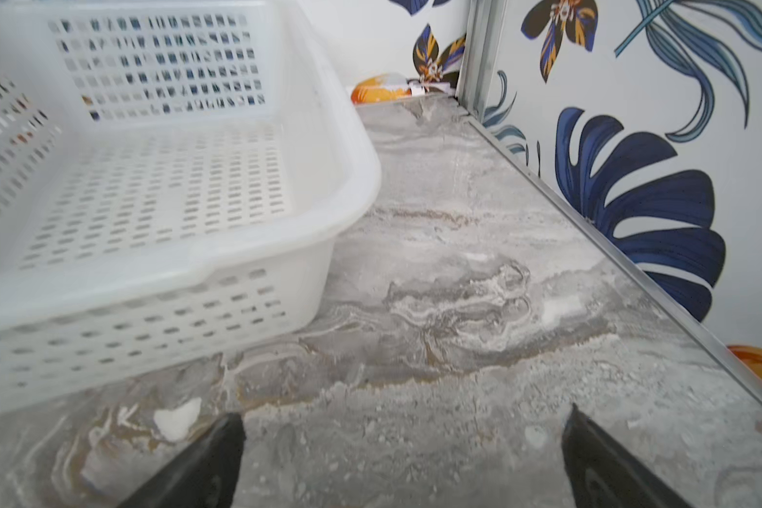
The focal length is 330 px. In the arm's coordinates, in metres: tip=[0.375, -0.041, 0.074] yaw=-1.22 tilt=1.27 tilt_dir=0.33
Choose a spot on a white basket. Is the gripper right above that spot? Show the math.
White basket: at (155, 188)
Spot straight below the gripper: (397, 494)
Gap right in the image ≈ -0.216 m
Gap up in the image ≈ 0.199 m
Image right, in the arm's axes = (cos(yaw), sin(yaw)) = (cos(-1.22), sin(-1.22)) = (0.344, -0.939)
Image up, in the arm's axes = (-sin(yaw), cos(yaw)) = (0.939, 0.344)
Move = gap right × image right + gap up × image up = -0.216 × (0.344, -0.939) + 0.199 × (0.939, 0.344) = (0.113, 0.271) m
Target = tip + move = (0.375, -0.041) + (0.113, 0.271) = (0.488, 0.230) m
Length of the move = √(0.113² + 0.271²) = 0.294 m
Lined up (within 0.02 m)? 0.294 ≥ 0.02, so no
